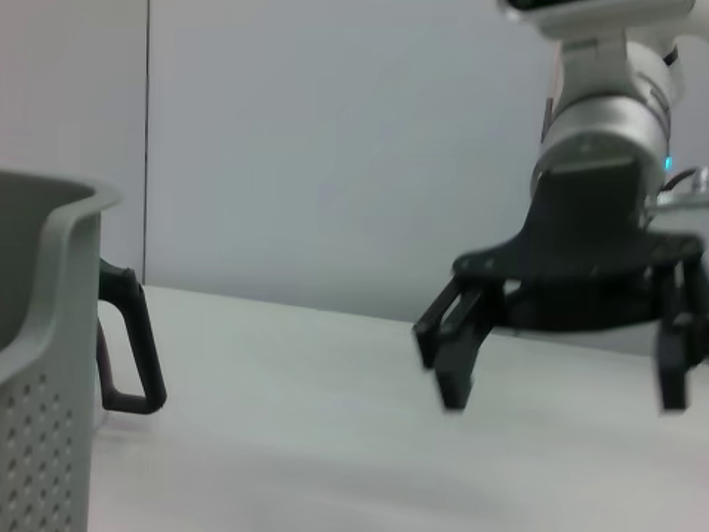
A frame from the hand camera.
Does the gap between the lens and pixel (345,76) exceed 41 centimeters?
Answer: Yes.
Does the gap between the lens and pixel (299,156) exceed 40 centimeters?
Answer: Yes.
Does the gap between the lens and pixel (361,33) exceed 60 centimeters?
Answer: Yes.
